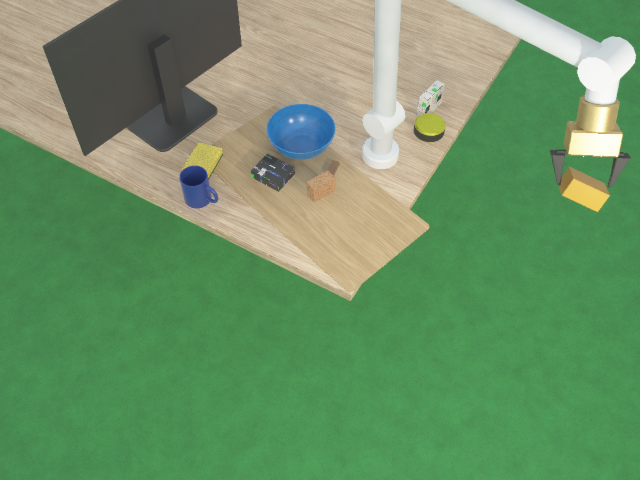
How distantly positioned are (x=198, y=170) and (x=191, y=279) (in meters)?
0.896

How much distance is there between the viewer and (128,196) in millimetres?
2937

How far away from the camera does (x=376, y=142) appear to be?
1.935 meters

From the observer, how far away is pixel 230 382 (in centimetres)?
247.5

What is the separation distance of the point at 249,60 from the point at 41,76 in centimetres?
61.2

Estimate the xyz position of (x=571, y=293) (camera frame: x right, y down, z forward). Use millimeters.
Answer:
(904, 192, 2680)

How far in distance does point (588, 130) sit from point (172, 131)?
1.107m

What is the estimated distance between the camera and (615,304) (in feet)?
8.704

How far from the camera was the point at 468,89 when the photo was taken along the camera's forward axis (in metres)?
2.167

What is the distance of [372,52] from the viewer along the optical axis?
7.415ft

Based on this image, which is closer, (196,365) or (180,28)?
(180,28)

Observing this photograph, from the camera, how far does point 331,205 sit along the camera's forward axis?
6.274 feet

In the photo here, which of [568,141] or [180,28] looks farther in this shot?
[180,28]

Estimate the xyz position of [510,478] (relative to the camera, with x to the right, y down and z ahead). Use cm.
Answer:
(58.5, 73.3, 229.0)

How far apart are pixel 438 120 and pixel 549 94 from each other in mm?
1444

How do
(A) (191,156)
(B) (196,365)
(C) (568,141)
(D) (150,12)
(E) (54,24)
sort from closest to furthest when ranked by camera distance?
1. (C) (568,141)
2. (D) (150,12)
3. (A) (191,156)
4. (E) (54,24)
5. (B) (196,365)

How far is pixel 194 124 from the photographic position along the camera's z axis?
2.068 meters

